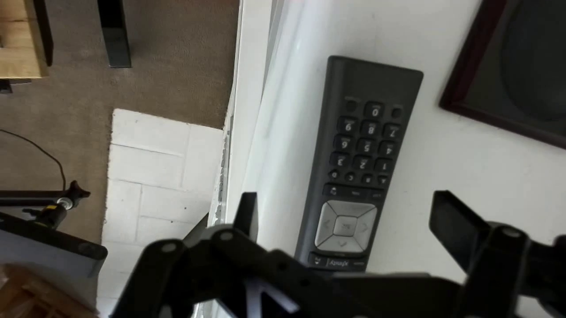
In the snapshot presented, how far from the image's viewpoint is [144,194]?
1.491 meters

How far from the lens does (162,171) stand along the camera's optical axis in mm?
1470

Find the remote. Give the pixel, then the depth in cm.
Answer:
(362, 155), 17.9 cm

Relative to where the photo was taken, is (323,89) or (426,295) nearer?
(426,295)

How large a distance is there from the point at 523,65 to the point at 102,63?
56.08 inches

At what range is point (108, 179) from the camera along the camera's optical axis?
144.1 centimetres

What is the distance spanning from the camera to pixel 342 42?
0.184 metres

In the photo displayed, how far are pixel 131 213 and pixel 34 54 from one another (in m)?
1.044

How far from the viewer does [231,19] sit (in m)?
1.314

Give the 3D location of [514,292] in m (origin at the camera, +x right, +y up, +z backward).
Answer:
(0.057, -0.032, -0.080)

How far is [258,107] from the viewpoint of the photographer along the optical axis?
0.338 meters

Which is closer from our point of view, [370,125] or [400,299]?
[400,299]

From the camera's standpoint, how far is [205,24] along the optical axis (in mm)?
1302

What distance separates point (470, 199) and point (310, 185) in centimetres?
12.3

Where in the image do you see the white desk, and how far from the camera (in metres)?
(411, 238), 0.234 metres

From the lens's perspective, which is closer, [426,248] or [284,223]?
[284,223]

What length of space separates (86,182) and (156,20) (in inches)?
30.12

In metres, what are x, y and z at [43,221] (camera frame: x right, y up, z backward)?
(-0.313, -0.078, -0.422)

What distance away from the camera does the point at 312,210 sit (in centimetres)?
19.1
